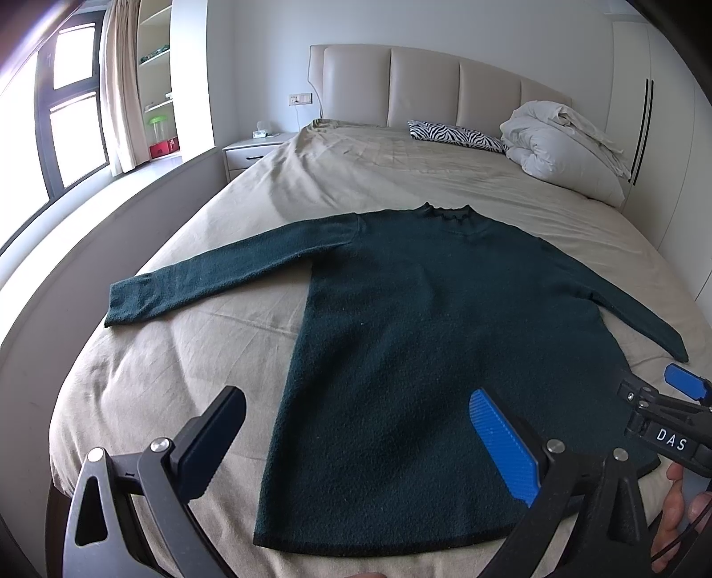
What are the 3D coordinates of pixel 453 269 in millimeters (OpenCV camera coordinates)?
(142, -50, 379)

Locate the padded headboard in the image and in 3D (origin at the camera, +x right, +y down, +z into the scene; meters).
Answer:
(423, 85), at (0.413, -1.336, 1.227)

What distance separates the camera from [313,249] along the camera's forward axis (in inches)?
14.44

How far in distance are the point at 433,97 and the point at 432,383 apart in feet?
5.667

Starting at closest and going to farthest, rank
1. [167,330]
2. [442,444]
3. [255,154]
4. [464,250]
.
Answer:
1. [442,444]
2. [167,330]
3. [464,250]
4. [255,154]

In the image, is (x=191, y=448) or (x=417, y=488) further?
(x=417, y=488)

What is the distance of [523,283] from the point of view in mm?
365

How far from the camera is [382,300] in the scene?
325 millimetres

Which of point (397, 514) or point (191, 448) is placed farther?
point (397, 514)

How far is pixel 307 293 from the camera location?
13.10 inches

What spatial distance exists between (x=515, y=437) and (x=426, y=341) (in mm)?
220

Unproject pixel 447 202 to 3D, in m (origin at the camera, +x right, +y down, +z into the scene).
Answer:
(0.221, -0.246, 0.602)

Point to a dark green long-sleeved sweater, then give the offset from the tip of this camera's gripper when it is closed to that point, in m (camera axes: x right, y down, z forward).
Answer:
(423, 338), offset (0.074, 0.003, 0.159)

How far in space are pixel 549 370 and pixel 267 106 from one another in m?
2.330

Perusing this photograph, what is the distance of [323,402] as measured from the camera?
228 mm

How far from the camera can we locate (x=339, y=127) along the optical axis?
1.414 meters

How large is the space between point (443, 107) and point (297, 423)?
1.792m

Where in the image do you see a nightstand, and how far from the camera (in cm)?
[249, 151], 157.2 cm

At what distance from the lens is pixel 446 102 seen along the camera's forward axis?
126.7 cm

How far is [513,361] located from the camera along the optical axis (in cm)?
27.0
